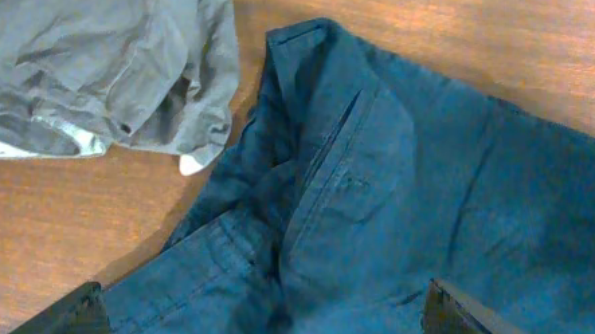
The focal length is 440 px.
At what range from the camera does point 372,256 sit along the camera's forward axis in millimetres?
327

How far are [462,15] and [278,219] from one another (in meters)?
0.269

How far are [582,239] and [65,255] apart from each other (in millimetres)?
438

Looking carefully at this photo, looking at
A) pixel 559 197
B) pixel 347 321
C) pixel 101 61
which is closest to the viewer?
pixel 347 321

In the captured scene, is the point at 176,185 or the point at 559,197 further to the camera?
the point at 559,197

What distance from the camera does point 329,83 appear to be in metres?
0.344

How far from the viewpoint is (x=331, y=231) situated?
1.029 ft

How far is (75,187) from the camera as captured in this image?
352 mm

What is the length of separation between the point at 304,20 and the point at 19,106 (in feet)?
0.832

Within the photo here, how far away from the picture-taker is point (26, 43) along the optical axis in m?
0.324

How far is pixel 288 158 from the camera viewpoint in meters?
0.360

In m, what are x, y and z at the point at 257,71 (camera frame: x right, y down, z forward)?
(-0.037, -0.086, 0.389)

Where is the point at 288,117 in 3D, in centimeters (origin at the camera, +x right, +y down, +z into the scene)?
(-0.8, -4.2, 36.3)

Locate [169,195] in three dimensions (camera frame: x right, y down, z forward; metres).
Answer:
(-0.108, 0.024, 0.362)

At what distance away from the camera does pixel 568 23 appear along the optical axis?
0.442 meters

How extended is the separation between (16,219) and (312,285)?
245 mm

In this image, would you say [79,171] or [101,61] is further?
[79,171]

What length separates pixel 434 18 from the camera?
42.2 cm

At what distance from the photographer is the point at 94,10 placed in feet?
1.094

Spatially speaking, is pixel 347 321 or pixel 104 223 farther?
pixel 104 223

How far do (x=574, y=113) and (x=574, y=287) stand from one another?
0.529 ft

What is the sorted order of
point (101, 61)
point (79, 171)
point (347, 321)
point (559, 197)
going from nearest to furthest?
point (347, 321)
point (101, 61)
point (79, 171)
point (559, 197)

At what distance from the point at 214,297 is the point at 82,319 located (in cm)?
26.8
